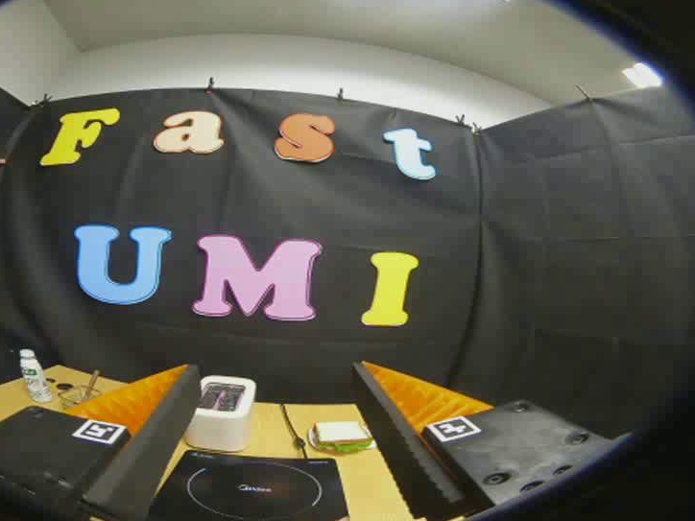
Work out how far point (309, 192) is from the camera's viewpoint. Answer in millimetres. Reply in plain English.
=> I'd estimate 815 mm.
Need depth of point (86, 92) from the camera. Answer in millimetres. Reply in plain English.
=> 522 mm or so.
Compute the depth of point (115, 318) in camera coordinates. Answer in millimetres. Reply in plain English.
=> Around 648 mm.
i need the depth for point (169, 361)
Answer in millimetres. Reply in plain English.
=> Roughly 685 mm.
